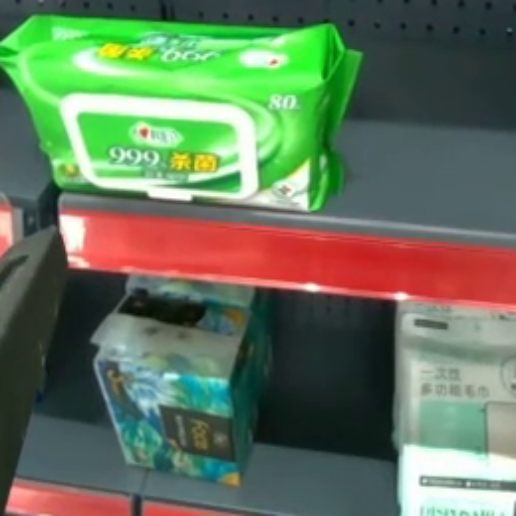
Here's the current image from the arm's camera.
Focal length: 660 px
Distance of the green plastic wipes pack located at 185,112 from the lens? Measure in centimetres. Tell me briefly.
The green plastic wipes pack located at 185,112 appears at a camera distance of 36.0cm.
How far does the green plastic wipes pack located at 185,112 extend at its longest? Measure in centimetres. Tell me briefly.
The longest measurement of the green plastic wipes pack located at 185,112 is around 18.1cm.
To grasp the green plastic wipes pack located at 185,112, what opening width is needed? Measure in centimetres. Tell me briefly.
The real-world width of the green plastic wipes pack located at 185,112 is close to 10.3cm.
